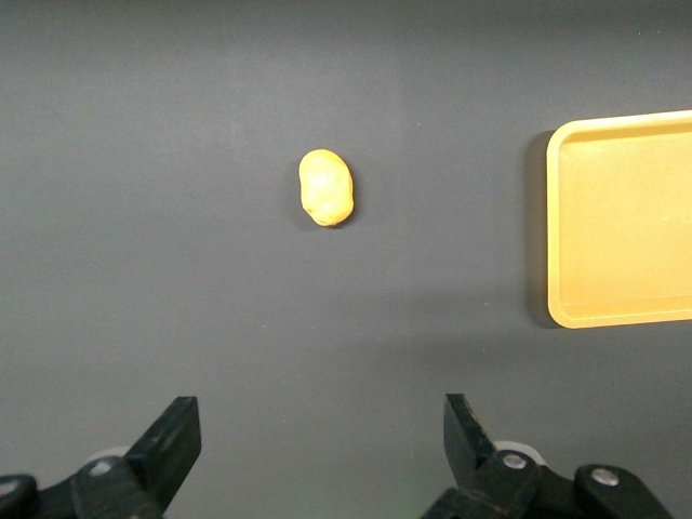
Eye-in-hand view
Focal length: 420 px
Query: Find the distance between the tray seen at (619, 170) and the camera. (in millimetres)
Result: 538 millimetres or so.
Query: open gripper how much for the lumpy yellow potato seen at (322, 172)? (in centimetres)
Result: Probably around 6.2 centimetres.
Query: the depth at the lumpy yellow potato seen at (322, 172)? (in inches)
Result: I'd say 19.6 inches.
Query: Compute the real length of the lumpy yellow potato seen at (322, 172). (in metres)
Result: It's about 0.093 metres long.
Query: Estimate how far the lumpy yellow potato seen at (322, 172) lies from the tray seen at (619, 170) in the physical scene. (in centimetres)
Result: roughly 38.3 centimetres
